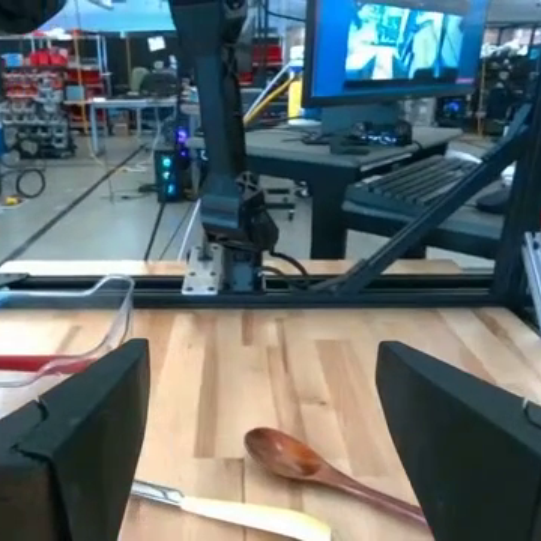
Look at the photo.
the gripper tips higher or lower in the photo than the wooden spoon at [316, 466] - higher
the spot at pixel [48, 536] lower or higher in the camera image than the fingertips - lower
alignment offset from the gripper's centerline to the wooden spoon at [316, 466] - 63 mm to the right and 217 mm down
